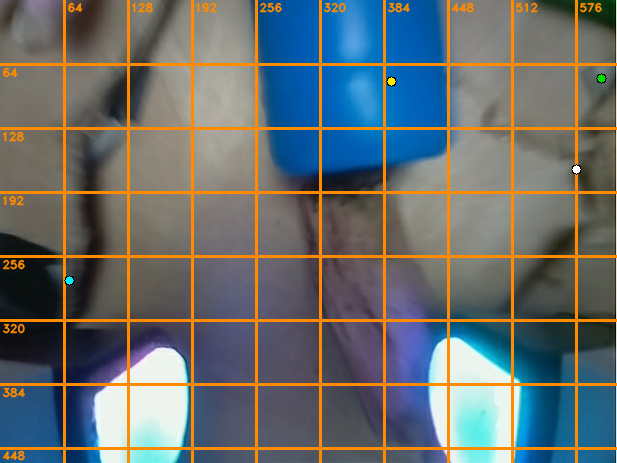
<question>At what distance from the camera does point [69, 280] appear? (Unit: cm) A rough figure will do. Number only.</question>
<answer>10</answer>
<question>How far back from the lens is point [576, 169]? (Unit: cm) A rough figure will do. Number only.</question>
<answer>10</answer>
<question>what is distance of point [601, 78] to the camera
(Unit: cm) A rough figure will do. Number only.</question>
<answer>9</answer>
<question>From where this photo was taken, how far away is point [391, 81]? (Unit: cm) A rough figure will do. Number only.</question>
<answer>7</answer>
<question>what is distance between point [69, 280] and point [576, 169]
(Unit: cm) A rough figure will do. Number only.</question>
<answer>17</answer>
